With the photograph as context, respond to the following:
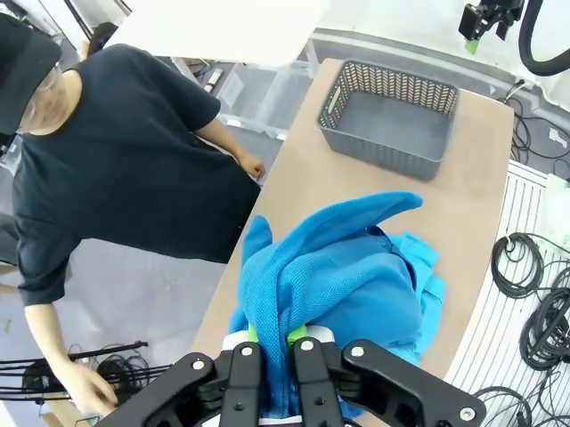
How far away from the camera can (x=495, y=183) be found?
2.230 ft

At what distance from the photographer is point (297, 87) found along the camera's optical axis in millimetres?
1964

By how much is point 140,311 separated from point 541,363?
80.85 inches

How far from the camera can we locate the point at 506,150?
69.0 centimetres

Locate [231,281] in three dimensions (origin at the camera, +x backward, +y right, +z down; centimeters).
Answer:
(-80.0, -14.0, 16.6)

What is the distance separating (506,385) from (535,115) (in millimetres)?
1675

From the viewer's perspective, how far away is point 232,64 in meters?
2.19

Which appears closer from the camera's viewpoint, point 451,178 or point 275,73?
point 451,178

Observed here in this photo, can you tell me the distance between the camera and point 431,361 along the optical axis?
2.022ft

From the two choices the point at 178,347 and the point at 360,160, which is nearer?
the point at 360,160

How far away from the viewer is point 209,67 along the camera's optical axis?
89.01 inches

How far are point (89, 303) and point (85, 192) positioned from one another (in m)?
1.88

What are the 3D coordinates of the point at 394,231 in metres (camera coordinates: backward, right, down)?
(-0.724, 0.252, 0.036)

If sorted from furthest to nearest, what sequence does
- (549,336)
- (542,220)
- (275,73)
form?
(275,73) > (542,220) > (549,336)

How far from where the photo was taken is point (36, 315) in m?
0.55

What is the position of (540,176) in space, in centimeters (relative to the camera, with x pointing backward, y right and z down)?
(-77.1, 78.3, -12.2)

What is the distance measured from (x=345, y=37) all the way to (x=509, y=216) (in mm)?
1760

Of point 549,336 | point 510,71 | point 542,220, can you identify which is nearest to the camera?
point 549,336

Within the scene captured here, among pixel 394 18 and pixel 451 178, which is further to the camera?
pixel 394 18

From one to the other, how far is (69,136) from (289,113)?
1539 mm

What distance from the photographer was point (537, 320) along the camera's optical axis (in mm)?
653

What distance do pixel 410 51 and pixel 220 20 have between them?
1.31m

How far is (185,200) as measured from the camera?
0.78 meters
